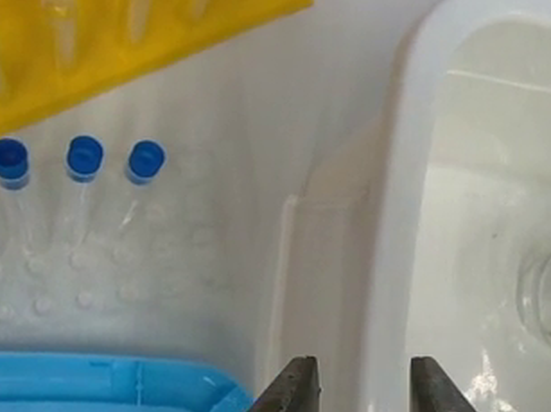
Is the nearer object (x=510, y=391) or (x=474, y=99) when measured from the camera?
(x=474, y=99)

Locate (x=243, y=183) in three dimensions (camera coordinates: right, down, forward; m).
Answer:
(-0.016, -0.011, 0.375)

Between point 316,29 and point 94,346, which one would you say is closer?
point 94,346

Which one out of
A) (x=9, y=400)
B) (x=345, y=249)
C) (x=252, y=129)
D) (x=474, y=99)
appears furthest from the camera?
(x=252, y=129)

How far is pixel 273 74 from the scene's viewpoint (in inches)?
15.17

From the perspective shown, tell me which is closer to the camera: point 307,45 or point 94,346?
point 94,346

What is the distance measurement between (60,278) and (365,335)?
0.199 metres

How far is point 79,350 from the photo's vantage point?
34.5 cm

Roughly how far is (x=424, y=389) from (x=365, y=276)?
82 millimetres

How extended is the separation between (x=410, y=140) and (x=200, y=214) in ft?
0.599

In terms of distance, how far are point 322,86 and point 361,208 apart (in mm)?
195

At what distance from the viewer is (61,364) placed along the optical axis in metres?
0.335

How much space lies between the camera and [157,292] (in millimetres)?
357

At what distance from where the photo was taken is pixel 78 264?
35.0cm

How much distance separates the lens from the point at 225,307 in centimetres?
36.5

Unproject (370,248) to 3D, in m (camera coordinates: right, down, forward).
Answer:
(0.027, 0.012, 0.198)

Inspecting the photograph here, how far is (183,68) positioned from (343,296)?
0.201m

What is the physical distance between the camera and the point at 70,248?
0.350 metres

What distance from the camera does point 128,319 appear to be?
0.352 m

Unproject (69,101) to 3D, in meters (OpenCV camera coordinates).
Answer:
(-0.096, -0.049, 0.353)

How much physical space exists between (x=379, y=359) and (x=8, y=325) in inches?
8.27

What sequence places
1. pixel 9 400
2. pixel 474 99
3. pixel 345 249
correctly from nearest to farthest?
pixel 345 249
pixel 474 99
pixel 9 400

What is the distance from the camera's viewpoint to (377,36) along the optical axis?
0.403 meters
